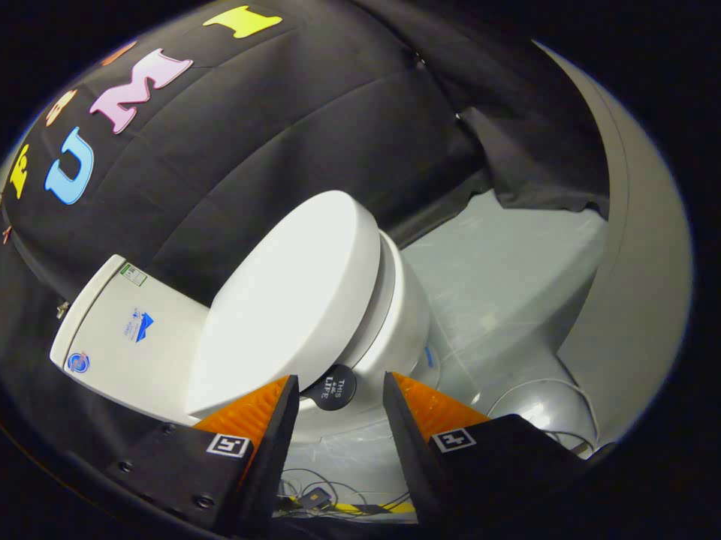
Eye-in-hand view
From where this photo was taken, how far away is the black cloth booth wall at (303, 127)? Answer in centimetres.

56.4

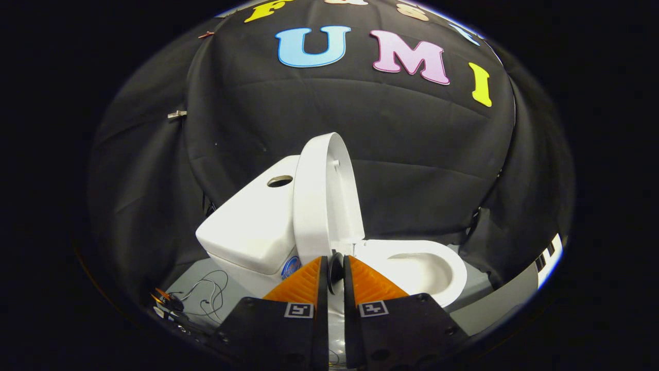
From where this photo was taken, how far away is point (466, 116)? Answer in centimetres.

52.6

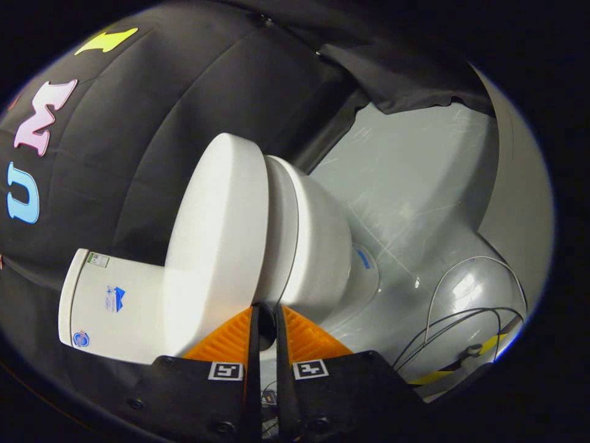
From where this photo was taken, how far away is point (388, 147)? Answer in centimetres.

57.7

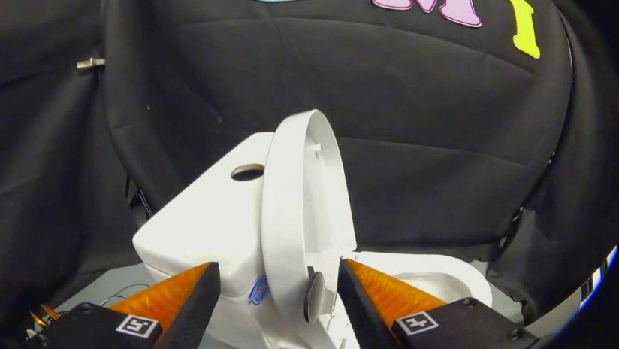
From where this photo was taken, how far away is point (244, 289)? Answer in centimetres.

17.8

